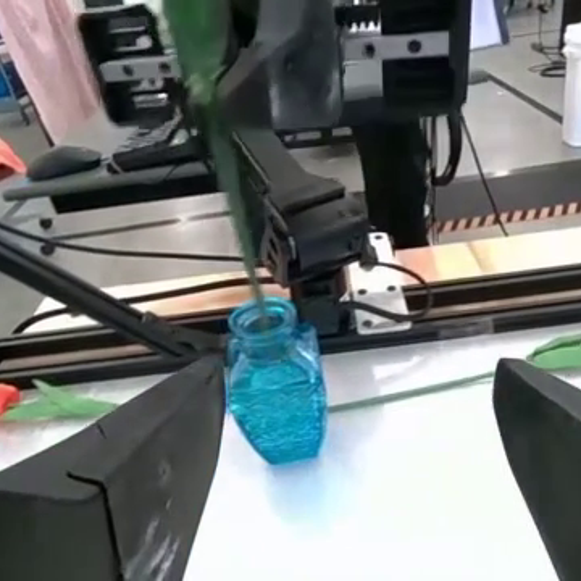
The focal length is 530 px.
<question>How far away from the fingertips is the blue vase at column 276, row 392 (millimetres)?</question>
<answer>The straight-line distance between the gripper tips and the blue vase at column 276, row 392 is 253 millimetres.</answer>
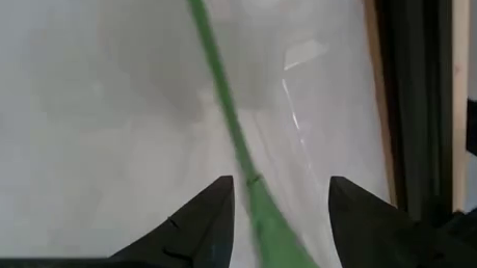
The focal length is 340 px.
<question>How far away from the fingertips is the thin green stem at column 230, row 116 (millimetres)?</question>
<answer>The straight-line distance between the gripper tips and the thin green stem at column 230, row 116 is 42 millimetres.</answer>
